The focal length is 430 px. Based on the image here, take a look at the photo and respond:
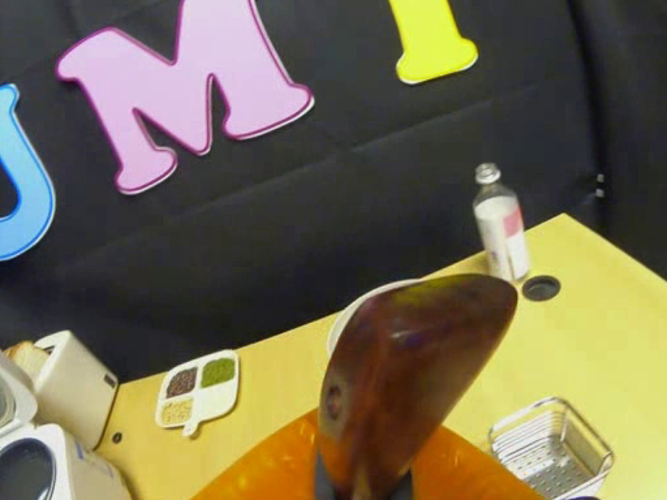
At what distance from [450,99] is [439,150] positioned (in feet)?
0.364

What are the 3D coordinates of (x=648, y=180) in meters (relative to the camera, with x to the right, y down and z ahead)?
(0.719, -0.170, 0.748)

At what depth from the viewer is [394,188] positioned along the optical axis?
0.748m

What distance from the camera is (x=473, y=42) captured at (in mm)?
661

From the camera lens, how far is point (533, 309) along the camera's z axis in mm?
520

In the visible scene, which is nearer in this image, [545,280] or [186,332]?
[545,280]

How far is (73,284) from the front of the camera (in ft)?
2.214

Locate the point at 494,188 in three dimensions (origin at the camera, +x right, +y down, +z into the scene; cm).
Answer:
(21.6, -9.3, 52.7)

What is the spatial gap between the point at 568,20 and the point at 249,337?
3.394 ft

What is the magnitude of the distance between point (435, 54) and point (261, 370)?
2.235ft

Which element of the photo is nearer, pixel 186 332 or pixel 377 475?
pixel 377 475

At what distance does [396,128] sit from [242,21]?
0.338m

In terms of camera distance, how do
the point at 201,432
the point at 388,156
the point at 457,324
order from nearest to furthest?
the point at 457,324
the point at 201,432
the point at 388,156

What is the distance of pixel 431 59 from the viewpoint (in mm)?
659

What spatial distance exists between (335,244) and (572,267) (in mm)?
414

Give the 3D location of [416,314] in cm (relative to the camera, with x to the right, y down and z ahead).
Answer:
(1.5, 1.4, 7.5)

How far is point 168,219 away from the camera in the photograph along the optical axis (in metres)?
0.673

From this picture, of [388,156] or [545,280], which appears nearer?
[545,280]

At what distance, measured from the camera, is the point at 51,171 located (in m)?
0.586

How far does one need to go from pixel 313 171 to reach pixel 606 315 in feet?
1.709

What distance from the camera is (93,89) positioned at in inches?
21.43

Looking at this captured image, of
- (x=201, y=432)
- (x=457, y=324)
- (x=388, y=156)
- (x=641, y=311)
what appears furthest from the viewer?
(x=388, y=156)

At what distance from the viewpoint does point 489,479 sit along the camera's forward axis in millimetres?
86
